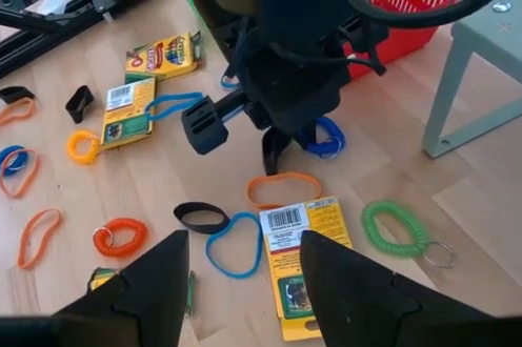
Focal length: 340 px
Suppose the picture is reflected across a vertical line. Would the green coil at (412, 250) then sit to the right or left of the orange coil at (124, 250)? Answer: left
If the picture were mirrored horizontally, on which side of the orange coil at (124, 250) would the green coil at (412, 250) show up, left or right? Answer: left
